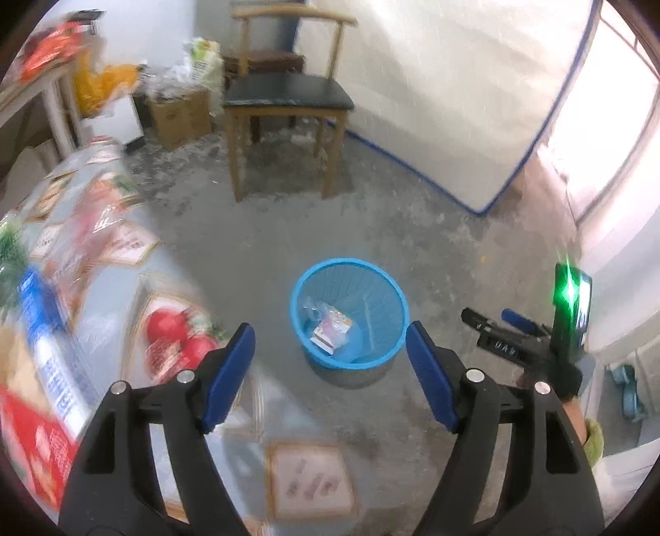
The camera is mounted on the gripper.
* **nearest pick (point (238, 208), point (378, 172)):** point (238, 208)
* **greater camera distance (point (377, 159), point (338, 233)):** point (377, 159)
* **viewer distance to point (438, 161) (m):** 1.112
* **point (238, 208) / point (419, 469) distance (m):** 1.068
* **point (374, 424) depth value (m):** 0.573
